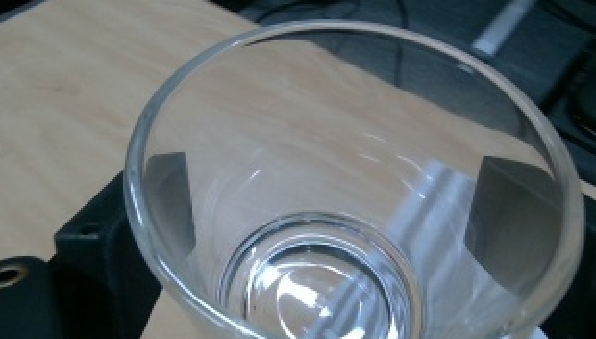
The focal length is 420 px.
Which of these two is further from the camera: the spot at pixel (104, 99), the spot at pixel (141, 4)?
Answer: spot at pixel (141, 4)
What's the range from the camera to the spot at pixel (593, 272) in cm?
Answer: 7.0
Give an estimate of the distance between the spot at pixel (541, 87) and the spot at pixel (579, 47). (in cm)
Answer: 29.9
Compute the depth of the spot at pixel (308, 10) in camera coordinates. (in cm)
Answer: 151.6
